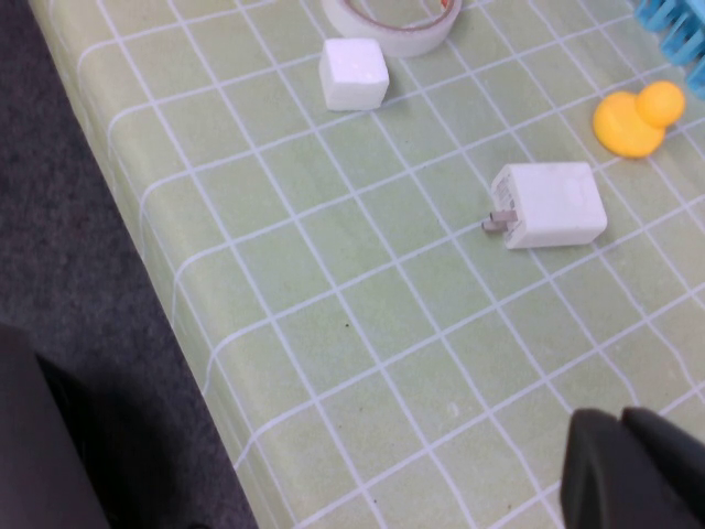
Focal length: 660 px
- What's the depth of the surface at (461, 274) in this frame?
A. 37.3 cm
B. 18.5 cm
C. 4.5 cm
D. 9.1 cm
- A
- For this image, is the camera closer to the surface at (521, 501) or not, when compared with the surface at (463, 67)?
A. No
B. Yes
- B
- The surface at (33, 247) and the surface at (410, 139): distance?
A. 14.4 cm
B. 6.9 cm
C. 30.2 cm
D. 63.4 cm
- D
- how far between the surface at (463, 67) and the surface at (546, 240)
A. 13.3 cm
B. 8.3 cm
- A
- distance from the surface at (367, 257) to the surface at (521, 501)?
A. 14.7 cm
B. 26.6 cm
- A
